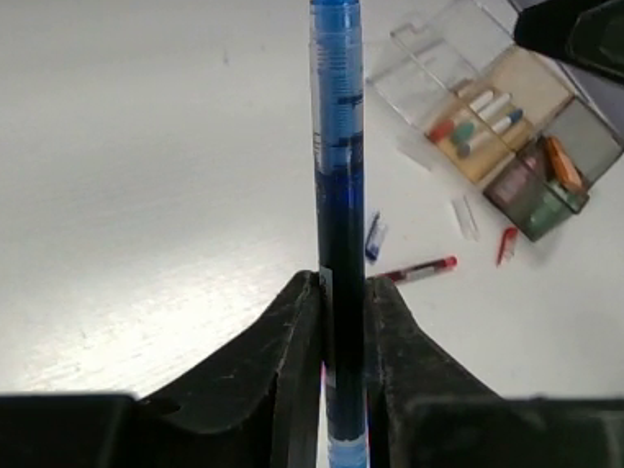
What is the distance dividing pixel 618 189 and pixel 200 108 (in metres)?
0.483

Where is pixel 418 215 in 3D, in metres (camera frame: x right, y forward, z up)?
(0.096, 0.570, 0.017)

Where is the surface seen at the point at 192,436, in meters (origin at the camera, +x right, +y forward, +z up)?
(-0.009, 0.047, -0.015)

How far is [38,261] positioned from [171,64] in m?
0.211

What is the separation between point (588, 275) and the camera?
0.617 meters

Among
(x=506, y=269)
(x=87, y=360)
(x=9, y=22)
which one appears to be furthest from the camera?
(x=506, y=269)

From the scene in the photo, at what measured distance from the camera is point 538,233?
1.981 ft

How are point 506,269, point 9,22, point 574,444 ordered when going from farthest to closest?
point 506,269 > point 9,22 > point 574,444

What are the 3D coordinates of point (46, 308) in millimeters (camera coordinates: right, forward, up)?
(-162, 409, -45)

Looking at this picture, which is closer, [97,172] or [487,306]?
[97,172]

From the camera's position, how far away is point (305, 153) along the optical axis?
555 millimetres

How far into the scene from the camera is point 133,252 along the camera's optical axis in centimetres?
44.9

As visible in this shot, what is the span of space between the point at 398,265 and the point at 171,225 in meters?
0.186

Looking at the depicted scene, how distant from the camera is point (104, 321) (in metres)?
0.418

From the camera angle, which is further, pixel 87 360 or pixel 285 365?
pixel 87 360

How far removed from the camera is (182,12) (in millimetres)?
585

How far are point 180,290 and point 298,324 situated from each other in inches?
13.76

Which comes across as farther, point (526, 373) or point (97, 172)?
point (526, 373)

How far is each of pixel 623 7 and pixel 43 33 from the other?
457mm

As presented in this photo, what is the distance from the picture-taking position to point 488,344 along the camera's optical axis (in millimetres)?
526

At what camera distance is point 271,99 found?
1.879 feet

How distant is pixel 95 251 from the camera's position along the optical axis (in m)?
0.440

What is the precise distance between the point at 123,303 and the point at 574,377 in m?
0.376
